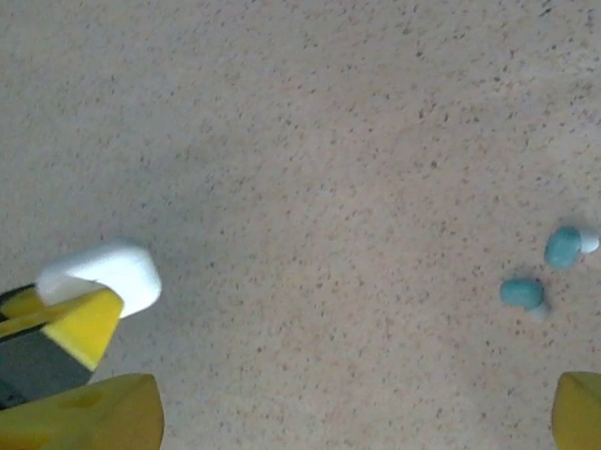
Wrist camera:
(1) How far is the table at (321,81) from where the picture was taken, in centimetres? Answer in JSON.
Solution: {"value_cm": 34.6}
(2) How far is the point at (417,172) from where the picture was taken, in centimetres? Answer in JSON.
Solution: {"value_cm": 30.7}
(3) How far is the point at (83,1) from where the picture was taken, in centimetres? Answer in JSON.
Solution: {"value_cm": 50.0}
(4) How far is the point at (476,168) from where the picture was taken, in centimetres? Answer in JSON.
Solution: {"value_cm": 28.6}
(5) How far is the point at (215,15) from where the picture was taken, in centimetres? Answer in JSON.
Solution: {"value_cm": 40.1}
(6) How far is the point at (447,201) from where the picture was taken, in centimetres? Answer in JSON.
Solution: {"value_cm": 29.6}
